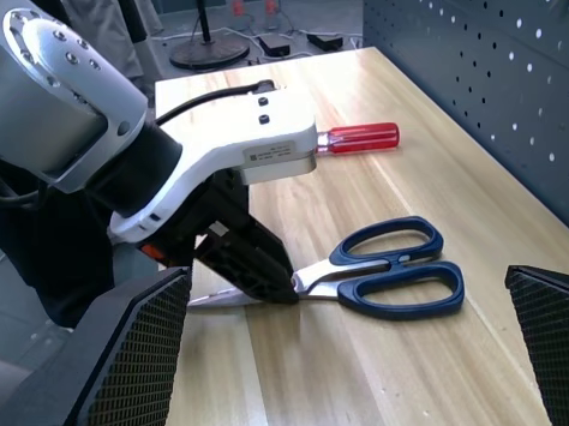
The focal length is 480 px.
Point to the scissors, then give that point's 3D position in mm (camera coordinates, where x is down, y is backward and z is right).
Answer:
(385, 275), at (41, -304, 66)

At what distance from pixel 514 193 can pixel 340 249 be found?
0.511 ft

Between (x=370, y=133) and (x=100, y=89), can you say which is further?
(x=370, y=133)

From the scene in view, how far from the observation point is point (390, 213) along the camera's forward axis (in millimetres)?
368

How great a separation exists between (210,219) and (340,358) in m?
0.108

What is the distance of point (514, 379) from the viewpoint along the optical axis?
24.6cm

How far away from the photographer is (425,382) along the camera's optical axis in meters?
0.250

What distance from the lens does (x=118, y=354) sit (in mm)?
68

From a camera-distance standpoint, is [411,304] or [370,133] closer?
[411,304]

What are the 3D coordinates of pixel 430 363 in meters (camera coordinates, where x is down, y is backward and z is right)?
(0.085, -0.259, 0.082)

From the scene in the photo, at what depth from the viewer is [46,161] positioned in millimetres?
216

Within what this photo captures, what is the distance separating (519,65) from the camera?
0.360 meters

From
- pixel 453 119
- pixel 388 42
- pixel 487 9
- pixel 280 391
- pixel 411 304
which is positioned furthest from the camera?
pixel 388 42

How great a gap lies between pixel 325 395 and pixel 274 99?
0.520ft

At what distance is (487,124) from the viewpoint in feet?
1.378

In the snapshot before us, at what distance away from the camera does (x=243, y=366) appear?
0.270 m

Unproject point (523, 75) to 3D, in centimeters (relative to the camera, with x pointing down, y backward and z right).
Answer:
(-10.4, -35.6, 18.1)

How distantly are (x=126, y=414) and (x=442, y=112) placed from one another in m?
0.477
